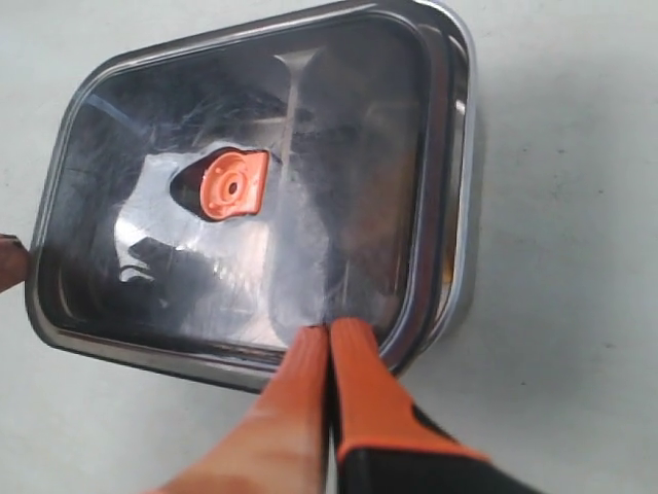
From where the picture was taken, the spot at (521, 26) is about 24.5 centimetres away.
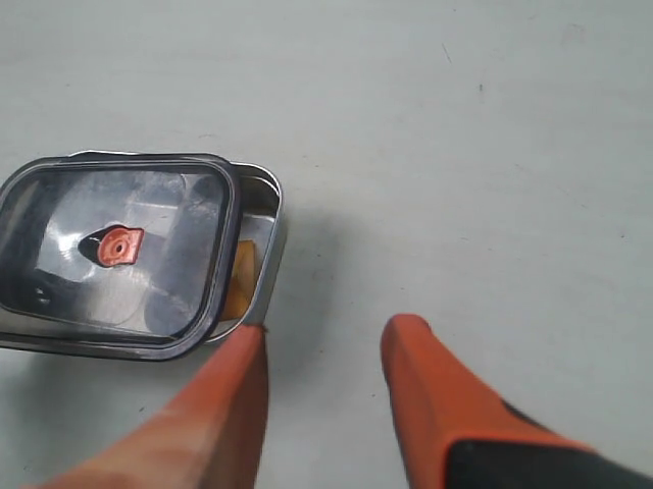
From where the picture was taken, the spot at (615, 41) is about 49.2 centimetres away.
